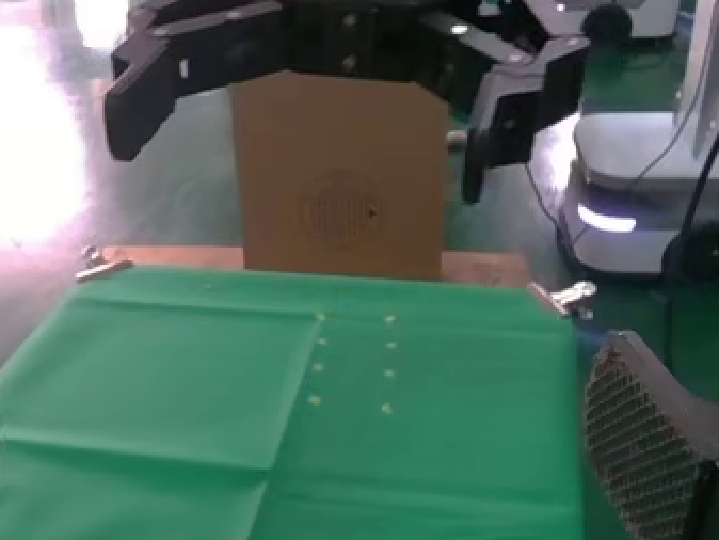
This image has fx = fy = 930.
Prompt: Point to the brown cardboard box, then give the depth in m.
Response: (340, 178), 1.97 m

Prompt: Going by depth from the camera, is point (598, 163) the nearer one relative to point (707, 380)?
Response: no

